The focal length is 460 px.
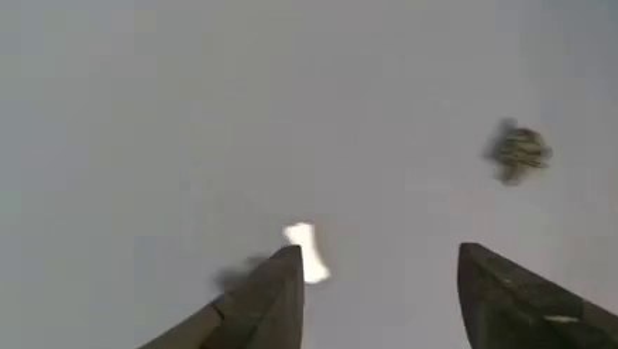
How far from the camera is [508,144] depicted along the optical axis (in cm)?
21.0

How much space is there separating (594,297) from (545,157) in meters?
0.07

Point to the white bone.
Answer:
(305,252)

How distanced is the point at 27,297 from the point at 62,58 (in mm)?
97

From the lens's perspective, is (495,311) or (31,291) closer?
(495,311)

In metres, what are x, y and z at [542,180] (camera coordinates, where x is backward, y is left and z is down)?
(-0.212, -0.112, 0.003)

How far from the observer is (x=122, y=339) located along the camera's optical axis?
0.19 metres

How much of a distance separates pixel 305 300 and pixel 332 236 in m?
0.03

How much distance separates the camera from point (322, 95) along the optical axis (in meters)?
0.20

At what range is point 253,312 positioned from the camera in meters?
0.07

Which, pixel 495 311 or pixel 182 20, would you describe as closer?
pixel 495 311

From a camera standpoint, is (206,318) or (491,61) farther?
(491,61)

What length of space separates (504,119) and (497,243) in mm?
59

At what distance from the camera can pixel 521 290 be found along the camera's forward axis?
0.08m

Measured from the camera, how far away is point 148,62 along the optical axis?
0.20 m

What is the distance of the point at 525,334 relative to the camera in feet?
0.24

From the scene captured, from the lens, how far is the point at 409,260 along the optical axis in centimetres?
20.1

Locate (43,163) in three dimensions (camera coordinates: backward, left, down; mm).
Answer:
(-190, 106, -4)
